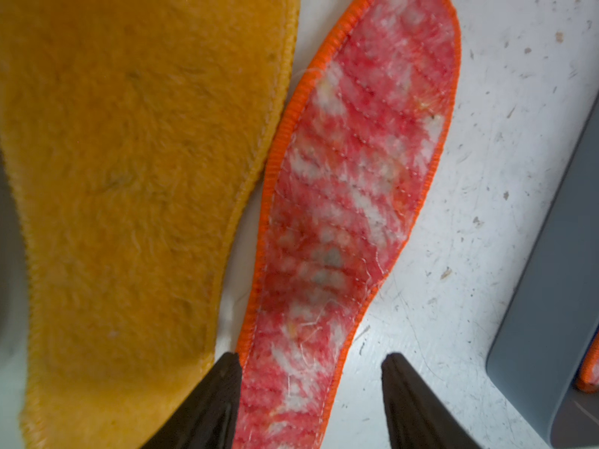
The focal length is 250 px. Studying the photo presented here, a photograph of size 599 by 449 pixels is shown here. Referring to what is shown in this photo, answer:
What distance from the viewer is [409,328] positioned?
139mm

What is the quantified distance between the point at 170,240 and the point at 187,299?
0.022m

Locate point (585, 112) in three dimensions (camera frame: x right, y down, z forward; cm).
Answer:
(17.3, -6.3, 14.1)

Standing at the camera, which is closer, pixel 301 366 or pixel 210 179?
pixel 210 179

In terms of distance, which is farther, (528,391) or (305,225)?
(528,391)

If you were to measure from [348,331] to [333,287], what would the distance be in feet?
0.082

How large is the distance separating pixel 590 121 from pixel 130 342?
0.260 m

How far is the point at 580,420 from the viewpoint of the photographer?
16.4 cm

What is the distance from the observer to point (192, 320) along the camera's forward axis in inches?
3.90

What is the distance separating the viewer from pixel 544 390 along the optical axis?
13.0 cm

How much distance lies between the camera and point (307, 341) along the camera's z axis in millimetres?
115

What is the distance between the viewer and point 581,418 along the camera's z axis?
0.167 metres

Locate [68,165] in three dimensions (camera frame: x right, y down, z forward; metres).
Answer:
(-0.068, -0.016, 0.078)

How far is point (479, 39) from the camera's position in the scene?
0.112 m

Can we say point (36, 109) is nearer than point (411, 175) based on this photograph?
Yes

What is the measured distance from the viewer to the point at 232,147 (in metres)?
0.088

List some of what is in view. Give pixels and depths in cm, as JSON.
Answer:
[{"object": "yellow insole", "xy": [130, 175], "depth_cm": 8.2}, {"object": "loose red insole", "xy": [352, 195], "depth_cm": 10.5}]

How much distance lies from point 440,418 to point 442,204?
95 millimetres
